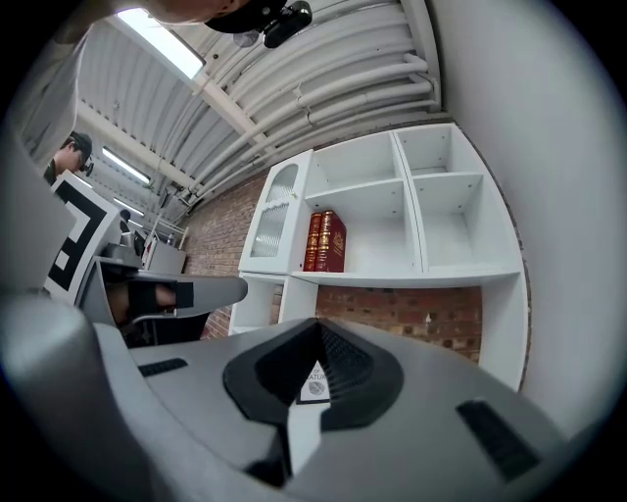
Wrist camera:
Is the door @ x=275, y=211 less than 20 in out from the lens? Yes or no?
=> no
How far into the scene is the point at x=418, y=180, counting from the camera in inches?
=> 16.1
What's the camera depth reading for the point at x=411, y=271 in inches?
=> 16.3
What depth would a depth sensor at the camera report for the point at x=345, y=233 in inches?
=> 28.0
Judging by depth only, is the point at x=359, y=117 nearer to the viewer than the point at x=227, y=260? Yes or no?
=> yes
